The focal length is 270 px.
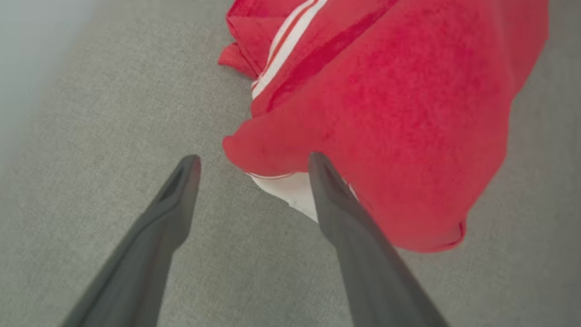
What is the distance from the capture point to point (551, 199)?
0.20 m

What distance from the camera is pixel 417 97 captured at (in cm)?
14.2

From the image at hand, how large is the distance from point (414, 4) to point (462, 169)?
92mm

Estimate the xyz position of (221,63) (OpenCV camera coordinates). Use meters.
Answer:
(-0.053, -0.077, 0.200)

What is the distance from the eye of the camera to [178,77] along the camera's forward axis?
22.6cm

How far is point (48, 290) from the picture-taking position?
0.21 meters

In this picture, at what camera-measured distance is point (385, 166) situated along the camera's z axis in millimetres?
145

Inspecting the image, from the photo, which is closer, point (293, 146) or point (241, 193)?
point (293, 146)

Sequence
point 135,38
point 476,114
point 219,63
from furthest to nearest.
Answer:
point 135,38 → point 219,63 → point 476,114

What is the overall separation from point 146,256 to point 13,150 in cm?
30.6

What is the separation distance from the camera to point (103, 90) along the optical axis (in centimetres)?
23.7

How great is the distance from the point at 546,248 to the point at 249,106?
0.776ft

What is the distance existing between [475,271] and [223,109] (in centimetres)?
21.5

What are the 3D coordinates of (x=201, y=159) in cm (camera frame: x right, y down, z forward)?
(-7.0, -0.3, 21.0)

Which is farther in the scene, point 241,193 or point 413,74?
point 241,193

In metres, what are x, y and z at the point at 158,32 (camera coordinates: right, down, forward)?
(-0.125, -0.124, 0.239)

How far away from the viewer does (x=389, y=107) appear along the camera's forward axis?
14.4cm

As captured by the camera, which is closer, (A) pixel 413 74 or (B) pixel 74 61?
(A) pixel 413 74

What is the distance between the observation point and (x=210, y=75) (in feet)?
0.73

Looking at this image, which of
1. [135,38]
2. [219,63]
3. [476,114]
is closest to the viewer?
[476,114]

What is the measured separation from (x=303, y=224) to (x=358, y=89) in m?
0.10

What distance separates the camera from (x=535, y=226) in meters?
0.20

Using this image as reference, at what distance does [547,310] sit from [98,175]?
0.35m
